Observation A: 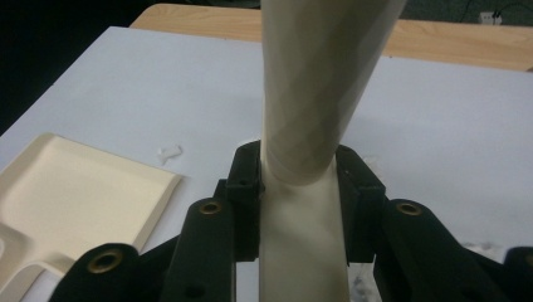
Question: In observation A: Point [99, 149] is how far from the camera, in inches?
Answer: around 11.1 inches

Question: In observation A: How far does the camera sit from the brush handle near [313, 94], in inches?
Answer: around 2.2 inches

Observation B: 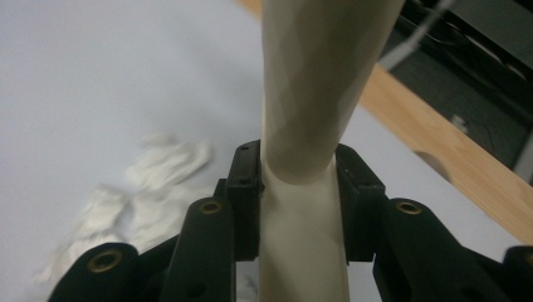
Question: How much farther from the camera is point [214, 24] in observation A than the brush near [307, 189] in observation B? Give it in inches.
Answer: 12.5 inches

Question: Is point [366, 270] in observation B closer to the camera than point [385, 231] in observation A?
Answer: no

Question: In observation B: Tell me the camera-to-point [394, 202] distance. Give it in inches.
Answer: around 2.9 inches

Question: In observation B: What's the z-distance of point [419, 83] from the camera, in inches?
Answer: around 53.3 inches

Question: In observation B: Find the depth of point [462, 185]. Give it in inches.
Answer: around 10.3 inches

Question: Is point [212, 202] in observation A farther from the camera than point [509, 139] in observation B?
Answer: no

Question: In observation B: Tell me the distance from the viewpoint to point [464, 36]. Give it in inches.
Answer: around 63.8 inches

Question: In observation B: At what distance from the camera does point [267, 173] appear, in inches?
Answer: around 3.6 inches

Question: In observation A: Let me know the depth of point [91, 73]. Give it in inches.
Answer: around 14.1 inches

